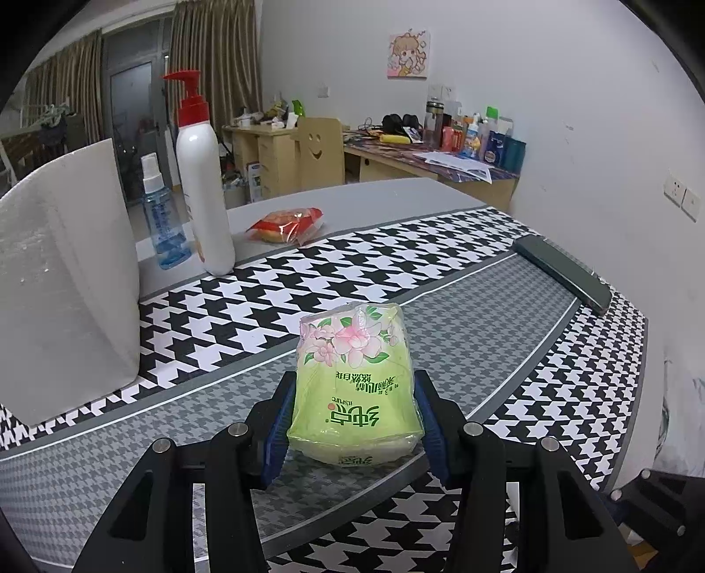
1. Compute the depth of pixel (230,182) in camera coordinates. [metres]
Its depth is about 1.997 metres.
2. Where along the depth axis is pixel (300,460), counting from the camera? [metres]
Looks like 0.128 metres.
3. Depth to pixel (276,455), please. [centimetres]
I'd say 7.8 centimetres.
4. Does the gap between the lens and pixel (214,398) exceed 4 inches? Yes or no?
yes
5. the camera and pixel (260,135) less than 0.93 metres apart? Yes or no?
no
